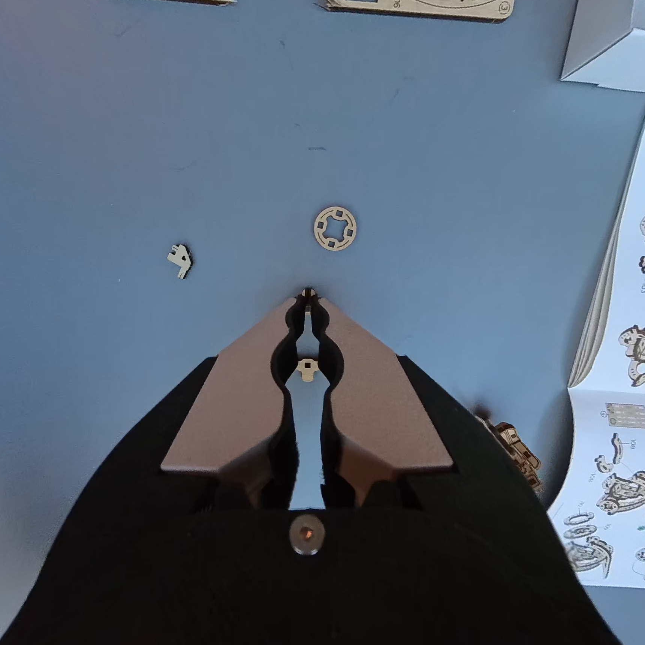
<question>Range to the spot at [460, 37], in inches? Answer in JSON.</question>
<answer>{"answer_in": 5.6}</answer>
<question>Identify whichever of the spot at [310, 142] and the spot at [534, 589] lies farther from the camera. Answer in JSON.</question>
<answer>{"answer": "spot at [310, 142]"}</answer>
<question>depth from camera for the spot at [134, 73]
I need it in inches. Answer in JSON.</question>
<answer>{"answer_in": 5.4}</answer>
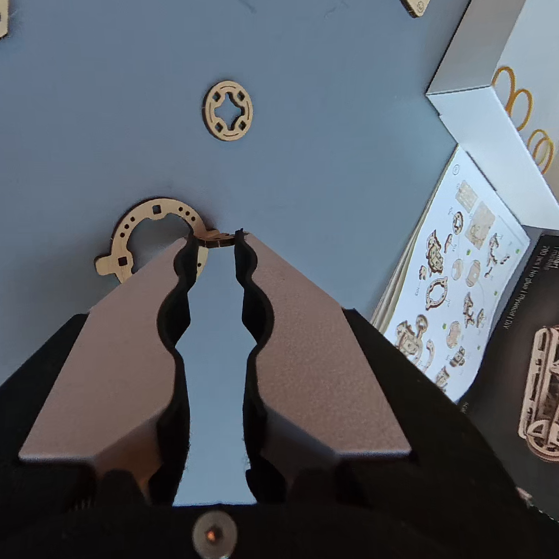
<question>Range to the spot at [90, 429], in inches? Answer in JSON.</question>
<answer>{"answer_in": 2.5}</answer>
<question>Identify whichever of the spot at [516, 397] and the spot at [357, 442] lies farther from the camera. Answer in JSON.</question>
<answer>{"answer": "spot at [516, 397]"}</answer>
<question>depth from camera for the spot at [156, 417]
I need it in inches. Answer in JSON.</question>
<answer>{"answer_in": 2.7}</answer>
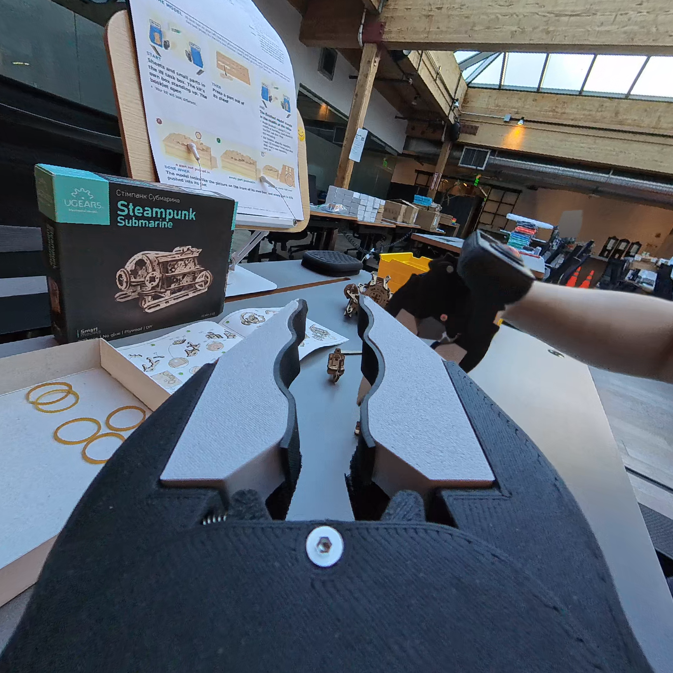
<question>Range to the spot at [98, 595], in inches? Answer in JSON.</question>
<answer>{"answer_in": 1.8}</answer>
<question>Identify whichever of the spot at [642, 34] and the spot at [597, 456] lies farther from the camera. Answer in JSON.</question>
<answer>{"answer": "spot at [642, 34]"}</answer>
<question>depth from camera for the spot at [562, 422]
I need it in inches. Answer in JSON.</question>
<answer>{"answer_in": 17.5}</answer>
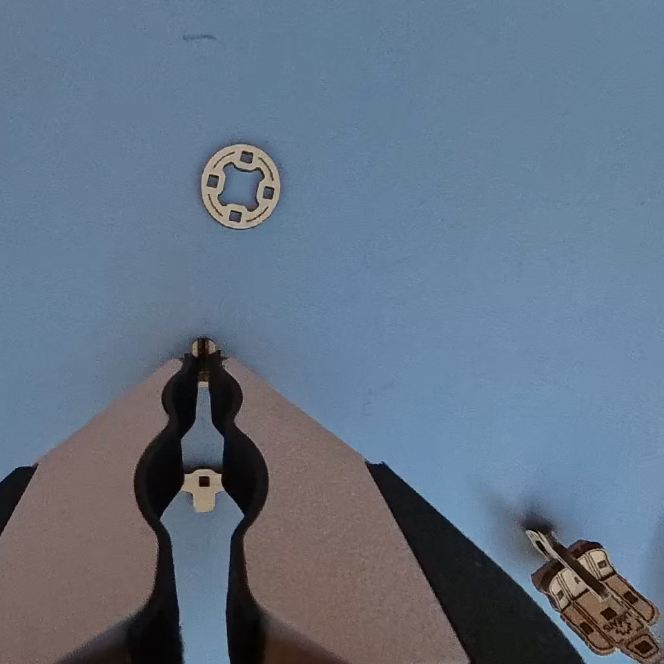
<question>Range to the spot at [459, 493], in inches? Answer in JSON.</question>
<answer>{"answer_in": 7.2}</answer>
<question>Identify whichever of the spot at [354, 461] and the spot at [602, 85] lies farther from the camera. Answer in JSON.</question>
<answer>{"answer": "spot at [602, 85]"}</answer>
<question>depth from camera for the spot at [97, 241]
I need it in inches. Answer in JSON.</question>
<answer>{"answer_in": 6.0}</answer>
